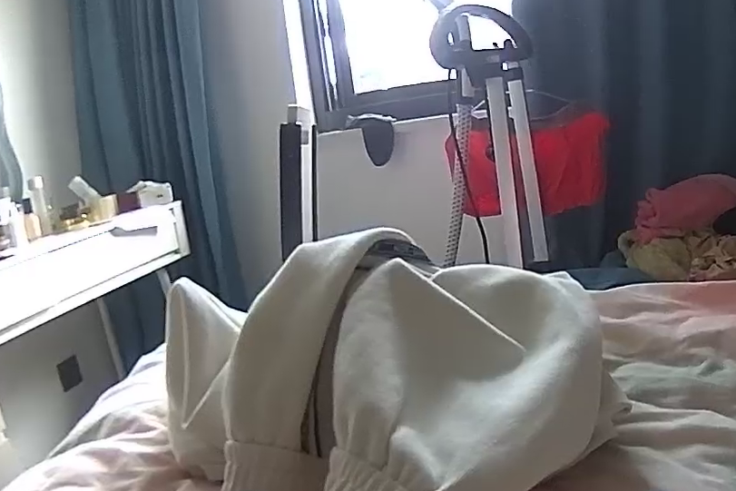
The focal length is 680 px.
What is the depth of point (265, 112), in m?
1.853
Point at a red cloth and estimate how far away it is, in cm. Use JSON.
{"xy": [691, 203], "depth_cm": 142.6}
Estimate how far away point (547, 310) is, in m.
0.512
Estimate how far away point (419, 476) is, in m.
0.344
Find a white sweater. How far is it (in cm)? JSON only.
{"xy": [384, 396], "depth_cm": 38.2}
